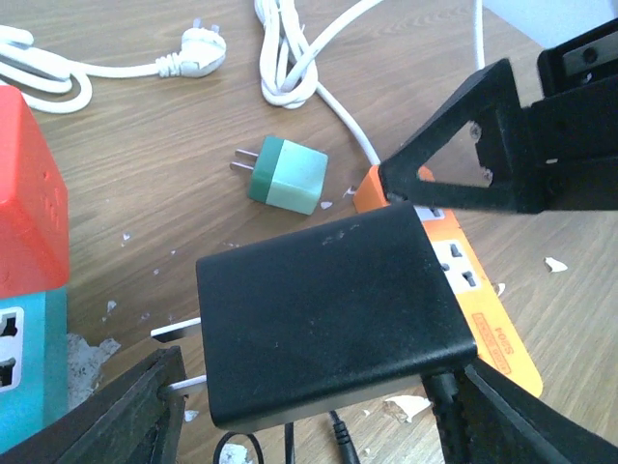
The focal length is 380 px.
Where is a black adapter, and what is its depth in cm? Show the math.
Position in the image: (329, 316)
Opposite edges: (204, 351), (448, 284)
Apparent size = sqrt((448 - 204)^2 + (351 - 284)^2) = 253 px
Actual size ≈ 4.6 cm
Distance = focal length * actual size / apparent size = 380 * 4.6 / 253 = 6.9 cm
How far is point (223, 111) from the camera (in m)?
0.292
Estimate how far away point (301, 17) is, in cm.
39.7
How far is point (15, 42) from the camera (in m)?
0.237
